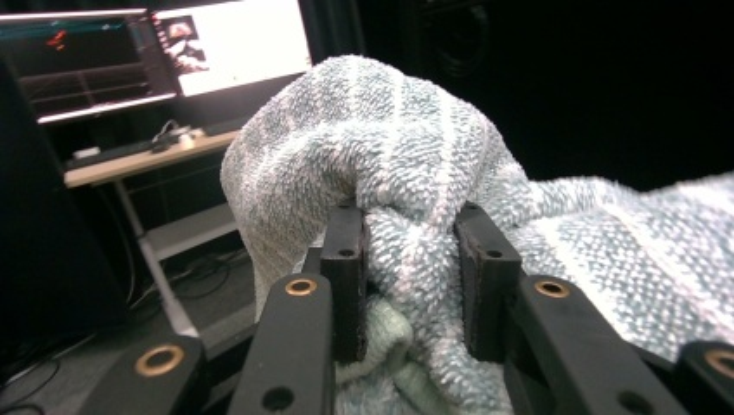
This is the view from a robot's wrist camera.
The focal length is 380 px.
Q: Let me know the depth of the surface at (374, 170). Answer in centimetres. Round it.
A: 9
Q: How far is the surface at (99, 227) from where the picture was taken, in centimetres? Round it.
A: 138
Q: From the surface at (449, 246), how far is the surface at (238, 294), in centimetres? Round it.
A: 185
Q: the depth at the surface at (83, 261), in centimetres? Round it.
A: 132
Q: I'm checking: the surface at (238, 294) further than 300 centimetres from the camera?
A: No.
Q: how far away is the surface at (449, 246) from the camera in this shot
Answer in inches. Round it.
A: 4
